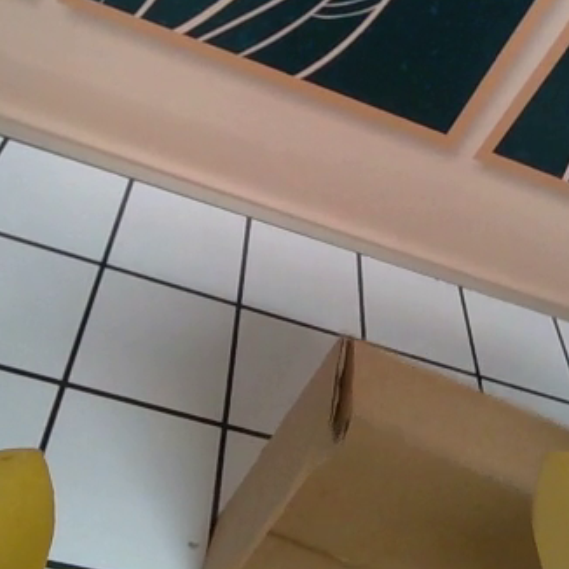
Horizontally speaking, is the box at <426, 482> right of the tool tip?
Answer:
yes
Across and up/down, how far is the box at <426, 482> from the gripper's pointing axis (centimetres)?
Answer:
5.9 centimetres to the right; 15.4 centimetres down.
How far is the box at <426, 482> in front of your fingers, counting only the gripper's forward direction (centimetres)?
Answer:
About 14.7 centimetres.
